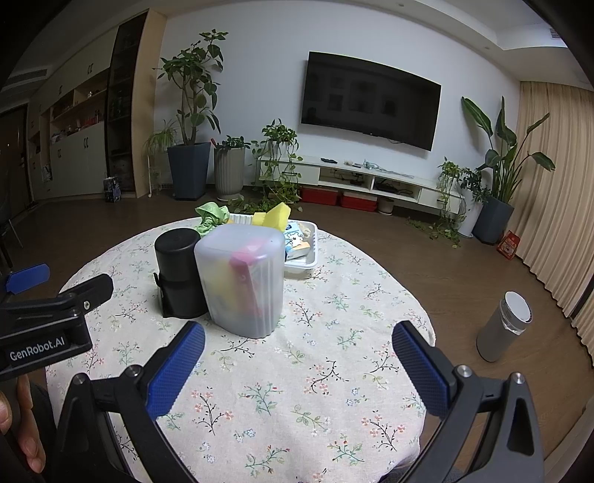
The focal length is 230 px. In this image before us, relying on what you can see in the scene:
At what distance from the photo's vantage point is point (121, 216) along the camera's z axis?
1619 mm

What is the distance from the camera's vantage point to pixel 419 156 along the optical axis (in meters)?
1.924

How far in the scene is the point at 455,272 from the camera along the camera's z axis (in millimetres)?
1385

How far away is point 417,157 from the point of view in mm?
1933

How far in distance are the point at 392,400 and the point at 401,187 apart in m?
2.186

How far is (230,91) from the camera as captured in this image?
1.700 metres

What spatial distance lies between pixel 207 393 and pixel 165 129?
8.077ft

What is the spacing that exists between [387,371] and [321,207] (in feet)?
6.149

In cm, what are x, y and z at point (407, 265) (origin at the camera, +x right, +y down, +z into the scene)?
(72.5, 5.1, 138.7)

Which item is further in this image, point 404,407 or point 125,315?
point 125,315

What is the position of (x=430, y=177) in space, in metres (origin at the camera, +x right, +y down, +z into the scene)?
(1.404, -0.852, 2.012)

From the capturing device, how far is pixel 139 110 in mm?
1565

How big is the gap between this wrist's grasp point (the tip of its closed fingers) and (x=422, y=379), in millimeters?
77

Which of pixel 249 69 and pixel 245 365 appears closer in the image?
pixel 245 365

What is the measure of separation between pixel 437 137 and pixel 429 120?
21.0 centimetres

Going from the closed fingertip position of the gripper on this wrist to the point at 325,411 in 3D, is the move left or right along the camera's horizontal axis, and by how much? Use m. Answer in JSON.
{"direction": "right", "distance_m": 0.030}

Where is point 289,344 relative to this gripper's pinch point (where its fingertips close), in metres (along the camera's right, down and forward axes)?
(-0.013, 0.081, 0.163)

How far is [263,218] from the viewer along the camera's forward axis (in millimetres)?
479

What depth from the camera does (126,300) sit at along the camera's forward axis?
30.6 cm

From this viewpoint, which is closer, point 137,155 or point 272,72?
point 272,72

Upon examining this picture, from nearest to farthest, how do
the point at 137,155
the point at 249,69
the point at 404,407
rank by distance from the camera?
the point at 404,407, the point at 249,69, the point at 137,155

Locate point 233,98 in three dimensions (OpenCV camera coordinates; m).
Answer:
(-0.615, -1.533, 1.735)

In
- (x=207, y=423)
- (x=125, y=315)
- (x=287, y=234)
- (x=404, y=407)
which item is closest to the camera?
(x=207, y=423)

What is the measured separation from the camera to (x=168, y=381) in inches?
2.42

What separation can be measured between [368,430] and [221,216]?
46.3 centimetres

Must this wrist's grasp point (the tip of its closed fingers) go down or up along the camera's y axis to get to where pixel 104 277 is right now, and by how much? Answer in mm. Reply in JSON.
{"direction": "up", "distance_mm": 23}

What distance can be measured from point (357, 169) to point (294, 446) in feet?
6.498
